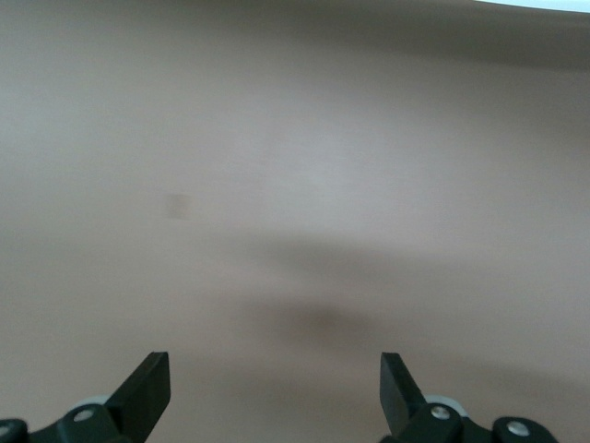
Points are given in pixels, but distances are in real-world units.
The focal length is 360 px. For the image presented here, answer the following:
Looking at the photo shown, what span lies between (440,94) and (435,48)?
0.160 ft

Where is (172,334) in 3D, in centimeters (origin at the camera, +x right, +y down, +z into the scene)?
(-15.3, 13.3, 43.6)

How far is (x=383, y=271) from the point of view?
403 millimetres

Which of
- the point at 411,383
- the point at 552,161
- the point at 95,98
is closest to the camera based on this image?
the point at 411,383

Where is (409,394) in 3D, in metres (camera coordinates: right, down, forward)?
(0.036, 0.055, 0.115)

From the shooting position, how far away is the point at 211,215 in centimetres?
42.0

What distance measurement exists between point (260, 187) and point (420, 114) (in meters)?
0.19

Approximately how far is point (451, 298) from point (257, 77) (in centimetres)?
32.9

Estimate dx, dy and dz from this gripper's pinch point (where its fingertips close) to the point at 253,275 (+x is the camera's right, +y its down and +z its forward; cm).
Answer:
(-4.1, -0.4, 25.5)

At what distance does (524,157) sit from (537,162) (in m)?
0.01

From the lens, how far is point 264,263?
41.7 centimetres

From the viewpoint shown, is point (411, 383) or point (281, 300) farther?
point (281, 300)

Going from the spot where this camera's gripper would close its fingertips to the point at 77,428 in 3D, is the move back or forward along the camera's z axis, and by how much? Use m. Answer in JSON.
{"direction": "back", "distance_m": 0.065}

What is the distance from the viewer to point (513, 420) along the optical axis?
0.323 feet

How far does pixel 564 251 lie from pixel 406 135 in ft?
0.69

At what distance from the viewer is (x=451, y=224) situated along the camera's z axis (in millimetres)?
391

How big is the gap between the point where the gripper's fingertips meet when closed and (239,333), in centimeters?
27.6

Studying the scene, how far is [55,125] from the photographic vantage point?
43.4 centimetres

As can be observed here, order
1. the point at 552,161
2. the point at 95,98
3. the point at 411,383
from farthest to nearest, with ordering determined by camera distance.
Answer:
the point at 95,98 → the point at 552,161 → the point at 411,383

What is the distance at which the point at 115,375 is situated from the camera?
447 mm

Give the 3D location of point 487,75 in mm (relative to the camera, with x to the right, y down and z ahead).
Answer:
(201, -159, 376)

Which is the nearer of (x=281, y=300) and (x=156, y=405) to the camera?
(x=156, y=405)

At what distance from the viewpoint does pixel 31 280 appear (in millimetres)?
452

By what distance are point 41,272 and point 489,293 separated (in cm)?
54.0

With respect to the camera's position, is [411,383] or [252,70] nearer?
[411,383]

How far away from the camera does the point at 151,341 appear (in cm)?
43.9

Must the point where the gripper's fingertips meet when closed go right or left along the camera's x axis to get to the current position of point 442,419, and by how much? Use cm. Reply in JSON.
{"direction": "right", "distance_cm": 5.1}
